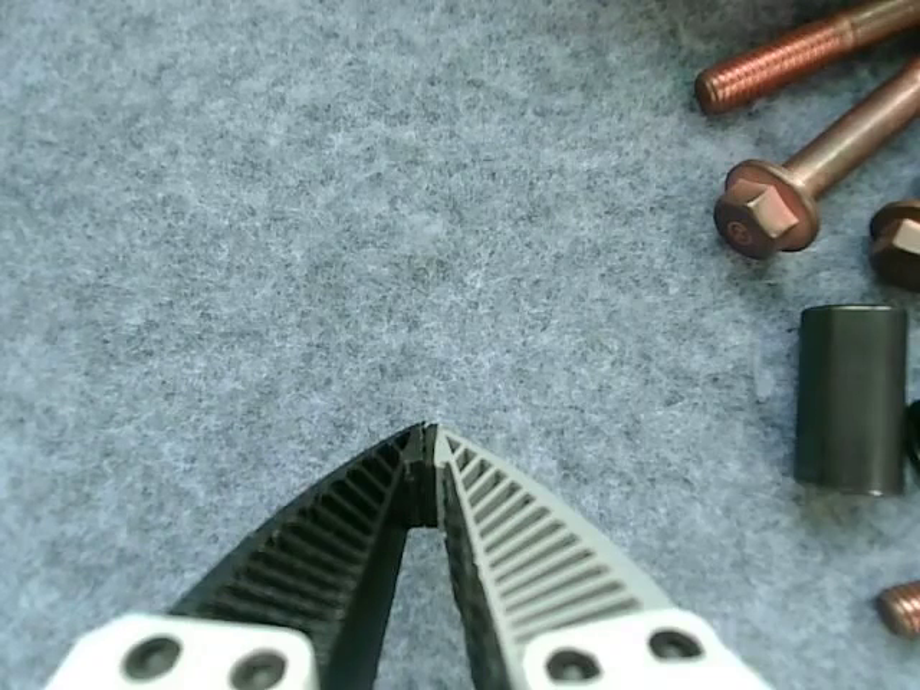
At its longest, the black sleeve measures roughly 3.3 centimetres.
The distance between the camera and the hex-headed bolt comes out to 12.0 centimetres.
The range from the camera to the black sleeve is 11.7 centimetres.
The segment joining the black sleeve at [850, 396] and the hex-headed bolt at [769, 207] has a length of 3.7 centimetres.
